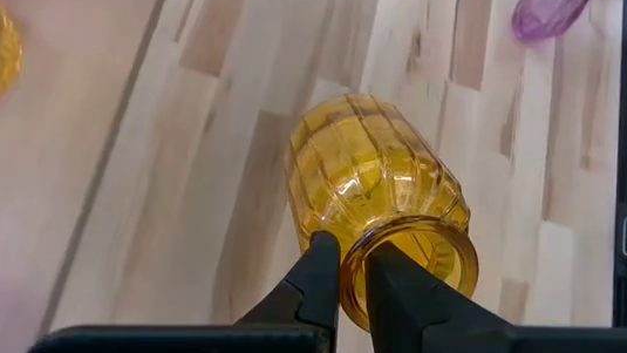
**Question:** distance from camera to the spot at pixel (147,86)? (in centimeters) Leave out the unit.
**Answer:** 33.9

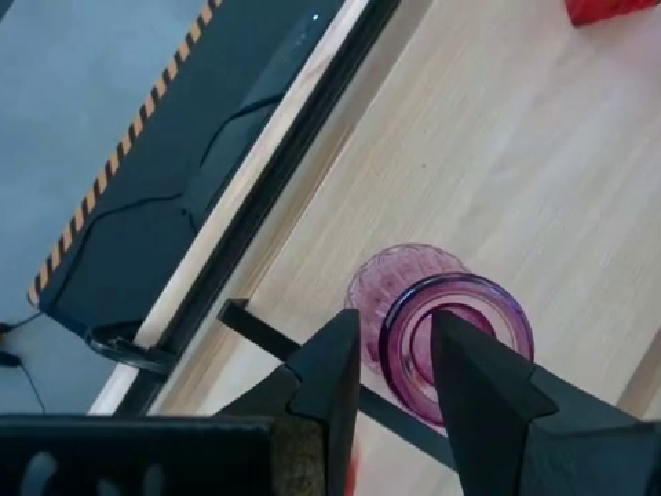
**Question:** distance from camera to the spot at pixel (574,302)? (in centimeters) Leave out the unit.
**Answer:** 22.8

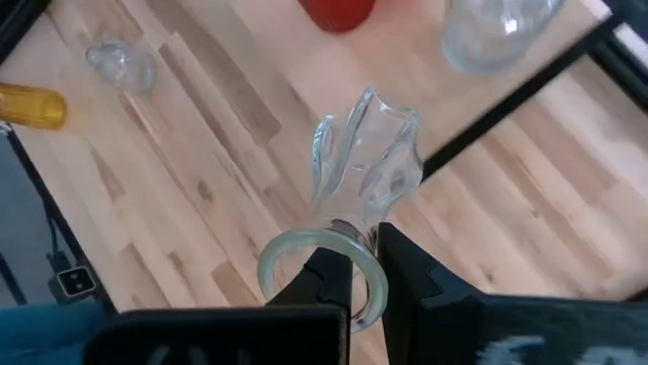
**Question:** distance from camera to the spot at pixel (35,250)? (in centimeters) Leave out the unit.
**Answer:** 55.9

